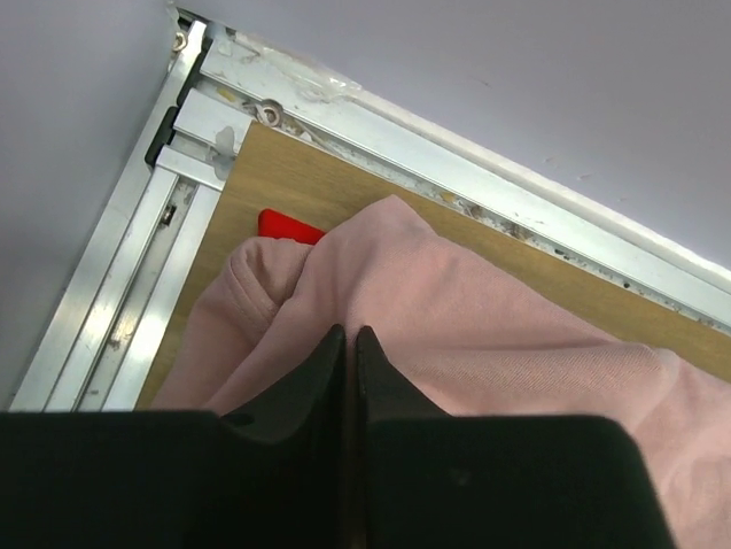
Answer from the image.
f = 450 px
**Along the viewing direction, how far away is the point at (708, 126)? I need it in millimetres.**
Somewhere near 174 mm.

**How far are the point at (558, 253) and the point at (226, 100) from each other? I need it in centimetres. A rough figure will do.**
About 20 cm, straight-line.

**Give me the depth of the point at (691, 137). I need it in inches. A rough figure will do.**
7 in, roughly.

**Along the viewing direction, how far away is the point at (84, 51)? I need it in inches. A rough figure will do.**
I'd say 6 in.

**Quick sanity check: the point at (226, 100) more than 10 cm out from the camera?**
yes

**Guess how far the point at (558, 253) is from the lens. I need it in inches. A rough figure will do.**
That's 10 in.

